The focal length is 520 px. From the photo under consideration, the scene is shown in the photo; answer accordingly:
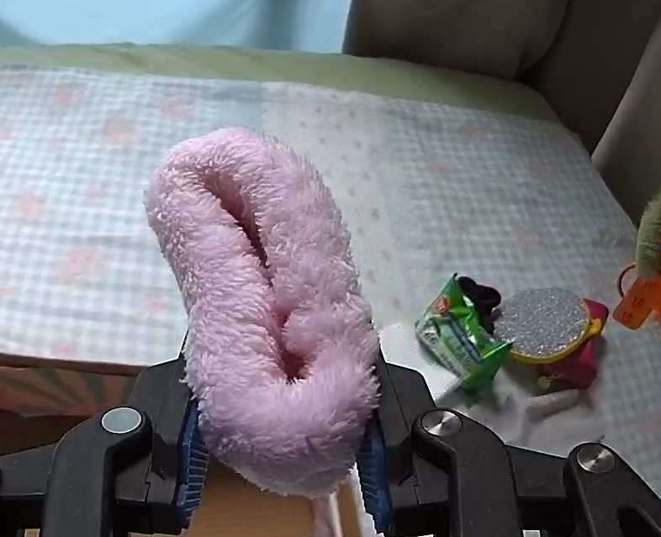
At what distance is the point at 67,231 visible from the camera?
0.511m

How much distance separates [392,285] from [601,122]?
2.263 ft

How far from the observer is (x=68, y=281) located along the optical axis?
1.568 ft

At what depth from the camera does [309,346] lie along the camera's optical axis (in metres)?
0.089

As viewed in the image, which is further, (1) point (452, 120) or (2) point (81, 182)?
(1) point (452, 120)

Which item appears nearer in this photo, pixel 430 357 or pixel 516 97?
pixel 430 357

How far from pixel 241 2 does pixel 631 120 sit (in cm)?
82.6

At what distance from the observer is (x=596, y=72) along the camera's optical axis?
85.6 centimetres

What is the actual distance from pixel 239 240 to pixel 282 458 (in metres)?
0.042

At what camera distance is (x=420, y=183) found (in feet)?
2.160

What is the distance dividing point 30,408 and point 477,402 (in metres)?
0.407

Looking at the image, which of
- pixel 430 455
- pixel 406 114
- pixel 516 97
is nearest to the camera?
pixel 430 455

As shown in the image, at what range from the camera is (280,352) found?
0.090 metres

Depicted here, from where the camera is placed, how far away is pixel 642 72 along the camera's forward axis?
0.817 meters

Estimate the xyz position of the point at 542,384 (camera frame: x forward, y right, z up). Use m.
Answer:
(0.506, 0.223, -0.127)

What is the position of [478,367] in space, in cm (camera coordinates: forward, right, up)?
(45.9, 13.7, -9.3)

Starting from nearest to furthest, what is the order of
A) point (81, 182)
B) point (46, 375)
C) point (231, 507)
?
point (46, 375) < point (231, 507) < point (81, 182)

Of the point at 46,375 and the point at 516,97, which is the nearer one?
the point at 46,375

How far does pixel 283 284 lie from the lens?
3.67 inches

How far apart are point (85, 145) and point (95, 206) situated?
0.358 ft

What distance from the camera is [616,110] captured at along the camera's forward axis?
903mm

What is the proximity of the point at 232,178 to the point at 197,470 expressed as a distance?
0.057 m

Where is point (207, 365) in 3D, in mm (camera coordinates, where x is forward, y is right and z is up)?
(86, -21, -17)
